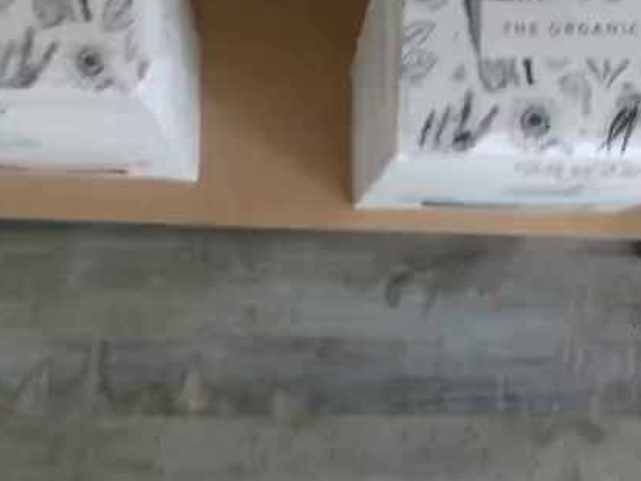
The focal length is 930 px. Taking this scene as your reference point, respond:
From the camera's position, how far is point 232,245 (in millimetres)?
491

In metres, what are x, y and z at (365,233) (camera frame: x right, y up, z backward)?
(0.024, 0.004, -0.496)

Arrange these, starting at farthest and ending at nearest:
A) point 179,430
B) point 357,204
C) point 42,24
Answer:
point 179,430 → point 357,204 → point 42,24

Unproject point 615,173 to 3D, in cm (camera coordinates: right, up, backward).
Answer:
(8.5, 1.9, -26.9)

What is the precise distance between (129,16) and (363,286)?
0.277 meters

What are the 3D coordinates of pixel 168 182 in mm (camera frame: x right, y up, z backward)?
(-68, 26, -419)

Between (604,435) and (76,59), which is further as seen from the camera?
(604,435)

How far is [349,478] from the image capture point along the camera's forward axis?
0.484m

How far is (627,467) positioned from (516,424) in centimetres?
6.3

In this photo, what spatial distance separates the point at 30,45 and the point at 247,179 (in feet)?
0.627

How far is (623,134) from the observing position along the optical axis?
24.3 cm

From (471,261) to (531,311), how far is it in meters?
0.042

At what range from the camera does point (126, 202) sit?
0.421 meters

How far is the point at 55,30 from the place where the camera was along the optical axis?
0.781ft

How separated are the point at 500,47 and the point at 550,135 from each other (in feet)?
0.085

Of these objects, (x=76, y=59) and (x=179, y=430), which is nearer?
(x=76, y=59)

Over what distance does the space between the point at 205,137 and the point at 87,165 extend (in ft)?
0.249

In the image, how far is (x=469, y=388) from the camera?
491mm

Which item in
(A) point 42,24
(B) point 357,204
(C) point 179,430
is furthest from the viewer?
(C) point 179,430

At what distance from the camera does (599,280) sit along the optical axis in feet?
1.641

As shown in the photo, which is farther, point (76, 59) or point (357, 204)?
point (357, 204)

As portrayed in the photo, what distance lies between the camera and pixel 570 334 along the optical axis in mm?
497

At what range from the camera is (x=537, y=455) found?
490 mm
